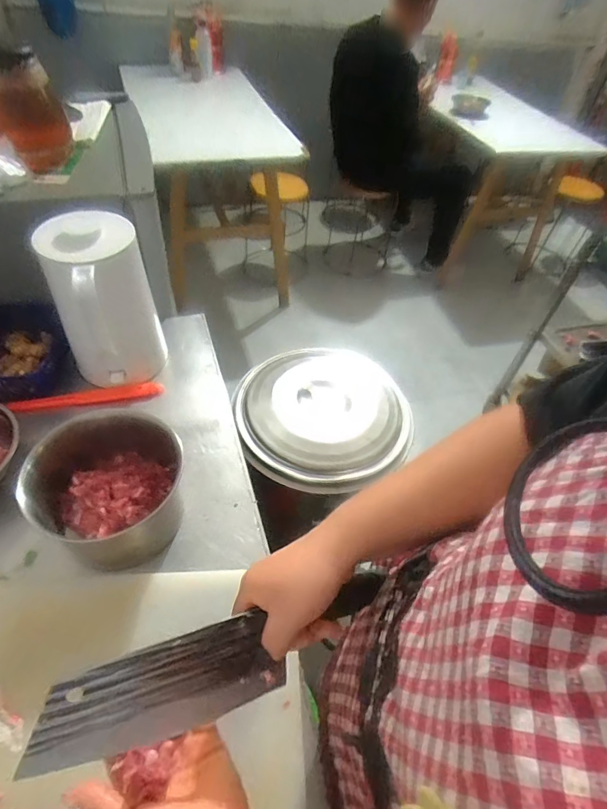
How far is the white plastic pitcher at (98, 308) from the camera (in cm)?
69.0
